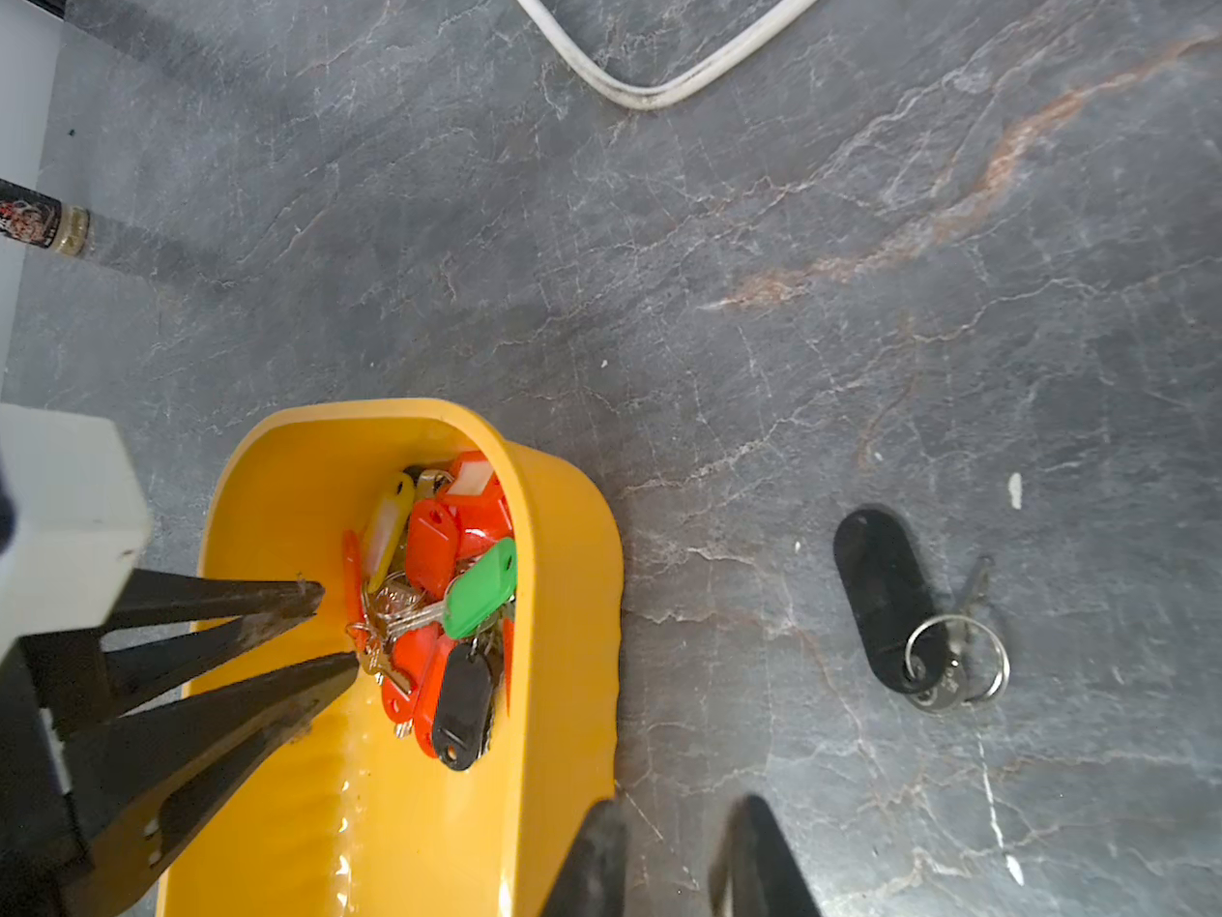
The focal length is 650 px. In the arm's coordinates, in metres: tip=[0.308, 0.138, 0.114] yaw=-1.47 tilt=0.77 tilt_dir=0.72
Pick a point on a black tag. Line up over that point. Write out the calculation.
Black tag: pixel (888, 609)
Going straight down, the gripper lands at: (864, 682)
Offset right in the picture ≈ 0.009 m
Offset up in the picture ≈ 0.020 m
Picture right, in the arm's axes = (cos(yaw), sin(yaw)) = (cos(-1.47), sin(-1.47)) = (0.101, -0.995)
Picture up, in the arm's axes = (-sin(yaw), cos(yaw)) = (0.995, 0.101)
Move = offset right × picture right + offset up × picture up = 0.009 × (0.101, -0.995) + 0.020 × (0.995, 0.101) = (0.021, -0.007) m
New position = tip + move = (0.308, 0.138) + (0.021, -0.007) = (0.329, 0.131) m
Length of the move = √(0.021² + (-0.007)²) = 0.022 m
Lined up already (within 0.02 m)? 0.022 ≥ 0.02, so no
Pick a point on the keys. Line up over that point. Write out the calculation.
Keys: pixel (452, 609)
Going straight down, the gripper lands at: (864, 682)
Offset right in the picture ≈ -0.146 m
Offset up in the picture ≈ 0.013 m
Picture right, in the arm's axes = (cos(yaw), sin(yaw)) = (cos(-1.47), sin(-1.47)) = (0.101, -0.995)
Picture up, in the arm's axes = (-sin(yaw), cos(yaw)) = (0.995, 0.101)
Move = offset right × picture right + offset up × picture up = -0.146 × (0.101, -0.995) + 0.013 × (0.995, 0.101) = (-0.002, 0.147) m
New position = tip + move = (0.308, 0.138) + (-0.002, 0.147) = (0.306, 0.285) m
Length of the move = √((-0.002)² + 0.147²) = 0.147 m
Lined up already (within 0.02 m)? 0.147 ≥ 0.02, so no
